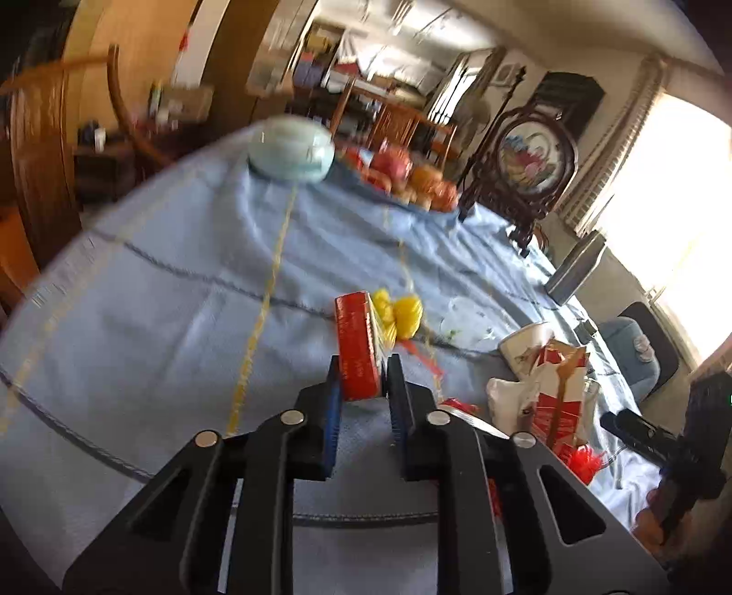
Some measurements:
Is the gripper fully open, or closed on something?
It's closed on a small red box.

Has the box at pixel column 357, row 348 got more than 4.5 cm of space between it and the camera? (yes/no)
Yes.

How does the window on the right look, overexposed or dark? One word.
overexposed

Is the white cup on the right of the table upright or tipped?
tipped over

